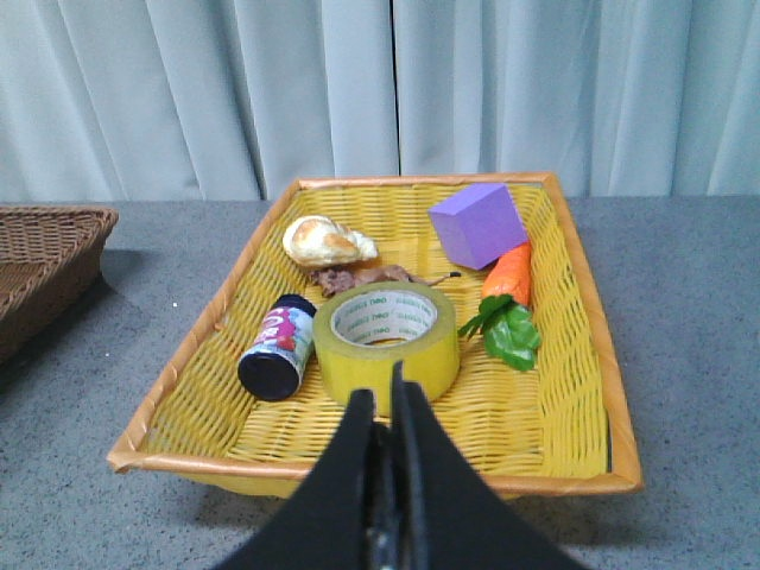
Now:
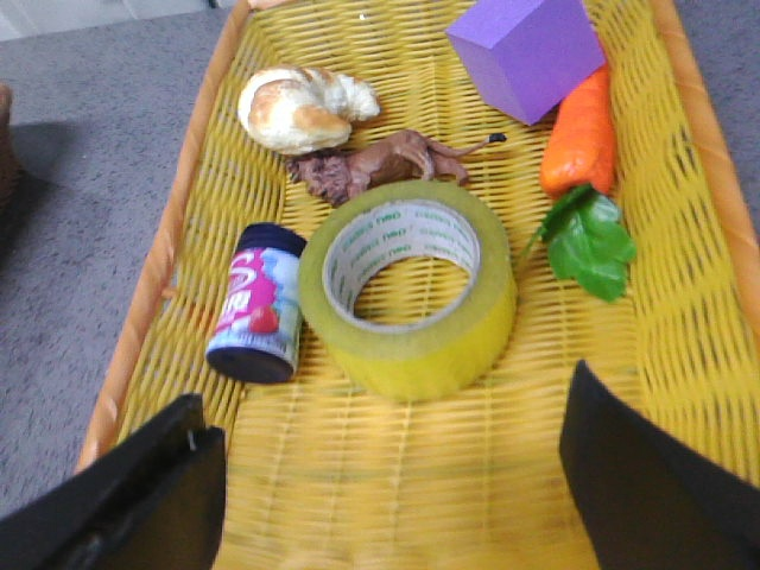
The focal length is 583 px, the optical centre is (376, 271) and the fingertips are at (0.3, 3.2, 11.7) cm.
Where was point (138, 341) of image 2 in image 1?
[196, 344]
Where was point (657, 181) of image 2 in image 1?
[553, 297]
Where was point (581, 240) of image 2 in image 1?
[506, 334]
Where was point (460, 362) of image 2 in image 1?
[417, 377]
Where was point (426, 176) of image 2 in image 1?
[406, 282]
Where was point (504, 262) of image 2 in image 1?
[452, 320]
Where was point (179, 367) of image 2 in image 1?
[217, 371]
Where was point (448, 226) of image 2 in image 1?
[417, 308]
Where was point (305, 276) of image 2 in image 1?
[319, 319]
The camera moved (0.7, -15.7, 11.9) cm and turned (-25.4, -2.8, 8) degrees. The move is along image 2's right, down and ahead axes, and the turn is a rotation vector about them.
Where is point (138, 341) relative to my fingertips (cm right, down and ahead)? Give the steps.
Match in image 1: (196, 344)
Lens distortion: small
With the camera's turn undone = (196, 344) rotated by (25.4, 2.8, -8) degrees = (215, 104)
Disparity in y = 104 - 341 = -237 px
Pixels from centre = 104 - 271 = -167 px
Depth = (focal length × move down - pixels from centre × move ahead) / disparity = (583 × (-15.7) - (-167) × 11.9) / (-237) = (-9153.1 - (-1987.3)) / (-237) = -7165.8 / (-237) = 30.2 cm
Right of the camera = (x - centre x) × depth / focal length = (138 - 376) × 30.2 / 583 = -12.3 cm
Down from the camera = (y - centre y) × depth / focal length = (341 - 271) × 30.2 / 583 = 3.6 cm
Offset = (right, down, depth) - fingertips = (-12.3, 3.6, 30.2) - (0.3, 3.2, 11.7) = (-12.6, 0.4, 18.5) cm
Between the fingers? no
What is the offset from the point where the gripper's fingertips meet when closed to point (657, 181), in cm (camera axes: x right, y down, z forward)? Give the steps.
Match in image 1: (553, 297)
Lens distortion: small
With the camera's turn undone = (553, 297) rotated by (25.4, 2.8, -8) degrees = (586, -7)
Disparity in y = -7 - 181 = -188 px
Pixels from centre = -7 - 271 = -278 px
Depth = (focal length × move down - pixels from centre × move ahead) / disparity = (583 × (-15.7) - (-278) × 11.9) / (-188) = (-9153.1 - (-3308.2)) / (-188) = -5844.9 / (-188) = 31.1 cm
Right of the camera ≈ 14.8 cm
Down from the camera ≈ -4.8 cm
Offset = (right, down, depth) - fingertips = (14.8, -4.8, 31.1) - (0.3, 3.2, 11.7) = (14.5, -8.0, 19.4) cm
Between the fingers? no
